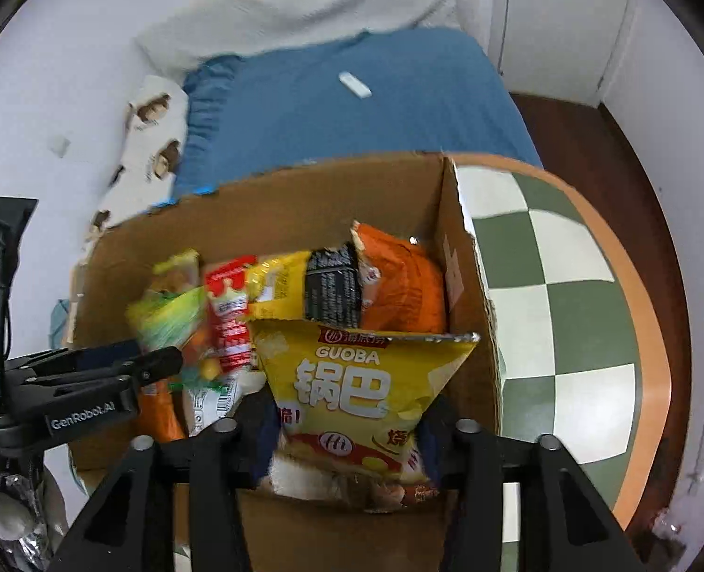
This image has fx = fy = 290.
Q1. Tell me if the yellow GUOBA bag @ [361, 380] is nearer to the camera than 2 inches. Yes or no?
A1. No.

Q2. between the green-and-white checkered round table @ [572, 277] and point [362, 108] which is further from camera
A2. point [362, 108]

Q3. Give me the range from the camera to point [440, 367]. [inches] Leave out the unit.
A3. 3.2

Q4. distance camera point [506, 114]
[inches] Leave out the unit.
A4. 26.4

